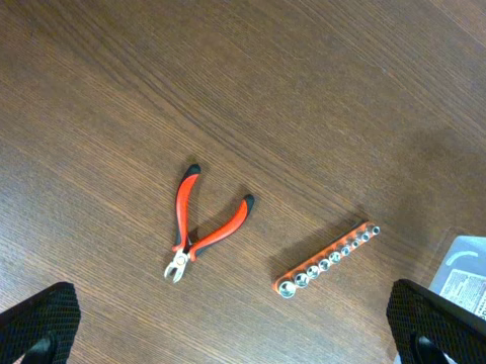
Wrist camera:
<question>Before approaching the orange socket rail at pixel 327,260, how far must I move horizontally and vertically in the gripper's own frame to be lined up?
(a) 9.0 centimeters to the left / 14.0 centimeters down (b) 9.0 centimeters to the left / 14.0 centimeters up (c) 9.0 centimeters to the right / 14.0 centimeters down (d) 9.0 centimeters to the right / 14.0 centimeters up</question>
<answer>c</answer>
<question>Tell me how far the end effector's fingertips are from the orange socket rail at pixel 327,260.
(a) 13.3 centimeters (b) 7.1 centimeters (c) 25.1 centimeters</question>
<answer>c</answer>
